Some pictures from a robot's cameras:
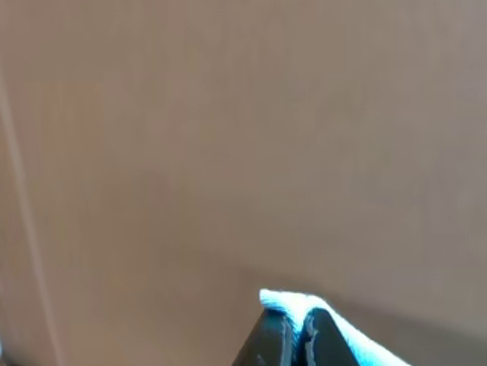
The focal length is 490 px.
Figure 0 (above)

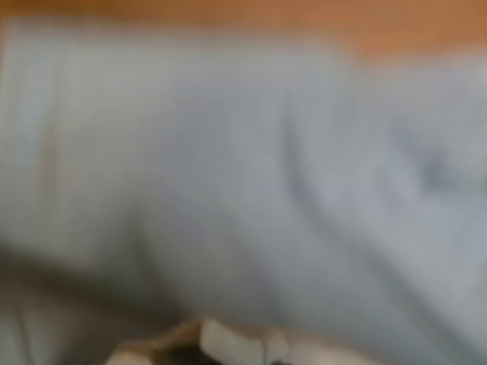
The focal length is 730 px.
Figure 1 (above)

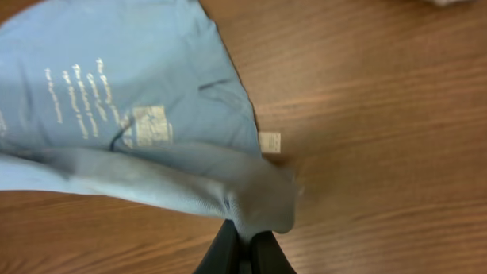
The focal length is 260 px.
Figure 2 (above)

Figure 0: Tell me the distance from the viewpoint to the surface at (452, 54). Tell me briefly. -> 26.3 centimeters, roughly.
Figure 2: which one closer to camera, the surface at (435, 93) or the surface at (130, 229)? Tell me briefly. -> The surface at (435, 93), I think.
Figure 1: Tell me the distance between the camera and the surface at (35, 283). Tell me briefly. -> 28.1 centimeters.
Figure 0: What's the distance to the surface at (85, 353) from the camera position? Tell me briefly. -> 58.2 centimeters or so.
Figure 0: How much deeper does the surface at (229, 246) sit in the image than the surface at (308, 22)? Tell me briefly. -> Approximately 12.9 centimeters.
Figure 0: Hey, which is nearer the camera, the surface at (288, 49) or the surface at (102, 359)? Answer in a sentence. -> It looks like the surface at (288, 49) is nearer.
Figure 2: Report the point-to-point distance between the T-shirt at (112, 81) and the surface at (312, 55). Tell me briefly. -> Looks like 28.4 centimeters.
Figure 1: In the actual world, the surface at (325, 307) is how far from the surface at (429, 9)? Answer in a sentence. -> I get 12.7 centimeters.
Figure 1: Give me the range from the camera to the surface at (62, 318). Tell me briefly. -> 28.3 centimeters.
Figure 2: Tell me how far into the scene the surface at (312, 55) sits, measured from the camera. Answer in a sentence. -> Its depth is about 32.0 centimeters.
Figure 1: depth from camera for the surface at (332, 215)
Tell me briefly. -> Maybe 29.4 centimeters.
